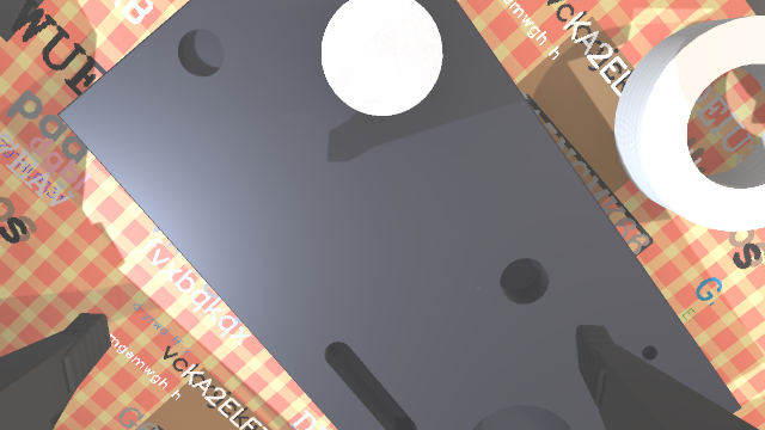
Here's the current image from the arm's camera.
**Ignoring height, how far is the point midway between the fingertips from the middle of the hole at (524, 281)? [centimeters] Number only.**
4.8

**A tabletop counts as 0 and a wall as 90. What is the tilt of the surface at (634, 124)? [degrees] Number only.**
90

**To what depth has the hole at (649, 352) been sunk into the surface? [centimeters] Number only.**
0.4

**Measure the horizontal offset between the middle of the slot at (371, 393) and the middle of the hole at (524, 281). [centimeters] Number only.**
5.5

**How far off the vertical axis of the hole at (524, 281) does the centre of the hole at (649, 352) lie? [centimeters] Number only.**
4.3

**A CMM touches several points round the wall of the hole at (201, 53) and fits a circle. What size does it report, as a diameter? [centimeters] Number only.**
1.2

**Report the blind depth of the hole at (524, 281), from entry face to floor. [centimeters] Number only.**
1.1

